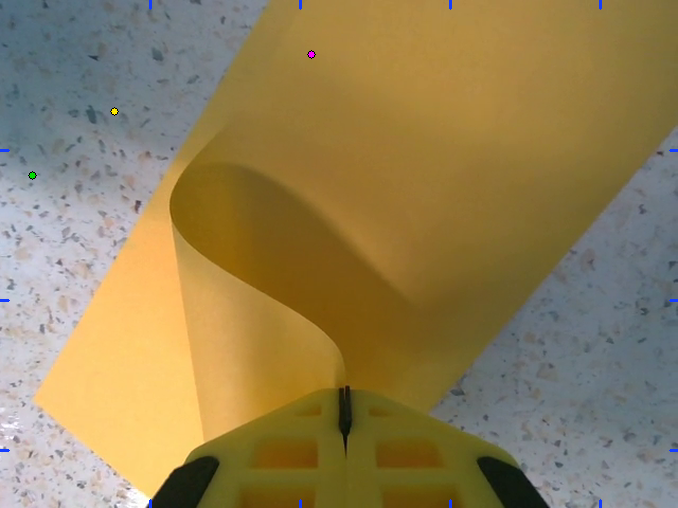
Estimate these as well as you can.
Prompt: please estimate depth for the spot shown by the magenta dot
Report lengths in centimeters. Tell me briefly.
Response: 10.6 cm from the camera.

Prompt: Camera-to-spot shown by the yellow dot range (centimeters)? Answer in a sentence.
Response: It's 11.8 cm away.

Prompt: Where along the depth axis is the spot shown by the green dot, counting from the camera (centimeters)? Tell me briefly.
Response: 12.5 cm, roughly.

